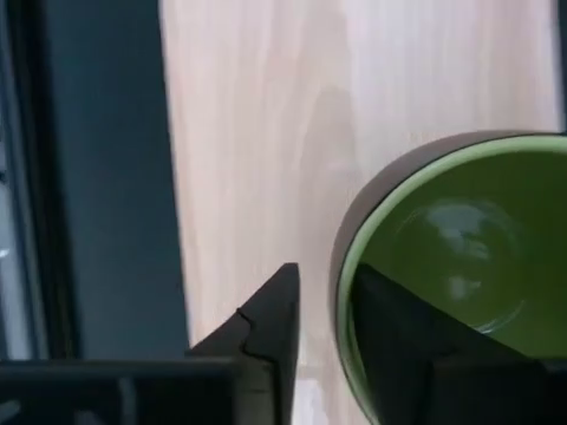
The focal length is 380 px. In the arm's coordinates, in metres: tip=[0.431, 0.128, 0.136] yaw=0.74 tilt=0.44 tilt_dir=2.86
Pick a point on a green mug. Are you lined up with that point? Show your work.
Green mug: at (507, 220)
Spot straight below the gripper: (354, 258)
Error right in the image ≈ 0.059 m
Error up in the image ≈ 0.019 m
Image right, in the arm's axes = (cos(yaw), sin(yaw)) = (cos(0.74), sin(0.74)) = (0.738, 0.674)
Image up, in the arm's axes = (-sin(yaw), cos(yaw)) = (-0.674, 0.738)
Move = error right × image right + error up × image up = 0.059 × (0.738, 0.674) + 0.019 × (-0.674, 0.738) = (0.031, 0.054) m
Target = tip + move = (0.431, 0.128) + (0.031, 0.054) = (0.462, 0.182) m
Length of the move = √(0.031² + 0.054²) = 0.062 m
Lined up (within 0.02 m)? 0.062 ≥ 0.02, so no
